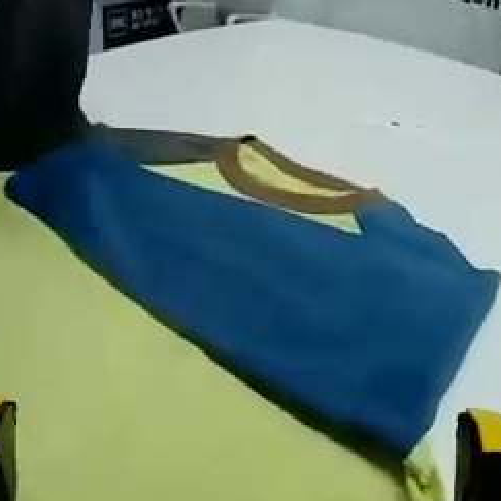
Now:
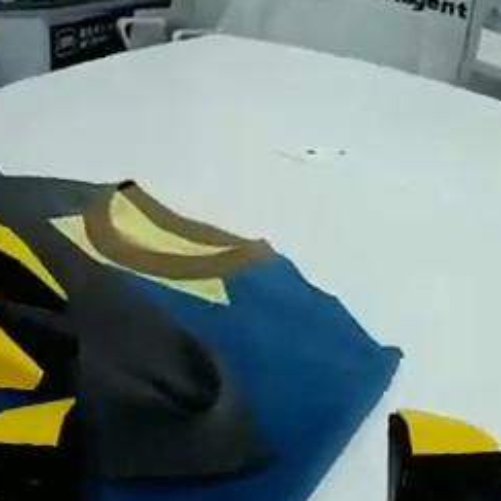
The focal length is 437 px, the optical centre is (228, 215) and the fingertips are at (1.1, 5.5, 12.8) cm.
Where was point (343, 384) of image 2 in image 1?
[460, 297]
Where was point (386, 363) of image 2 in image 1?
[488, 283]
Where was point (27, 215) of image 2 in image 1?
[161, 159]
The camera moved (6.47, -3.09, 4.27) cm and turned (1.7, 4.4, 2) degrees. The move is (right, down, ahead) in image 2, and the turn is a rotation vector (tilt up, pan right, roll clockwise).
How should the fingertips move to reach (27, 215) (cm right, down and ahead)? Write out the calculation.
In image 1: (161, 159)
Lens distortion: too large to triangulate
Estimated depth ≈ 29.1 cm
Right of the camera ≈ -14.4 cm
Down from the camera ≈ 0.0 cm
From the fingertips = (right, down, depth) − fingertips = (-14.4, 0.0, 29.1) − (1.1, 5.5, 12.8) = (-15.5, -5.5, 16.3) cm
Would the fingertips close on that exact spot? no
